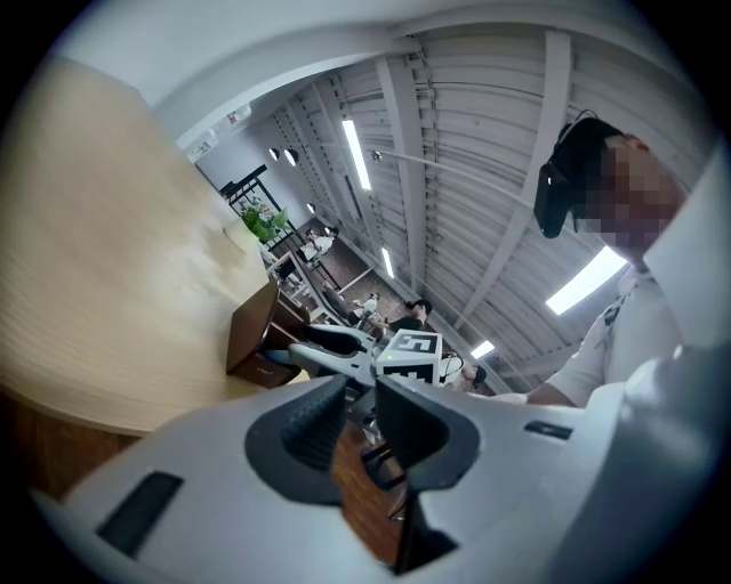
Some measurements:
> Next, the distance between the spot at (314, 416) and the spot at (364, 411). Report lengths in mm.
156 mm.
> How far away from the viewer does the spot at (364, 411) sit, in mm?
192 mm.
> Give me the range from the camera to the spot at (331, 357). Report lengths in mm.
209 mm.
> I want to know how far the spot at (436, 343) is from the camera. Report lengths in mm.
199 mm.
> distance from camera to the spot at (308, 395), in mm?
77 mm.
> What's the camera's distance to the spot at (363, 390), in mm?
192 mm.
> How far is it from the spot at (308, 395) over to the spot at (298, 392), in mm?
5 mm.
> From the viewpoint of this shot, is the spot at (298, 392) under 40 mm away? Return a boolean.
False
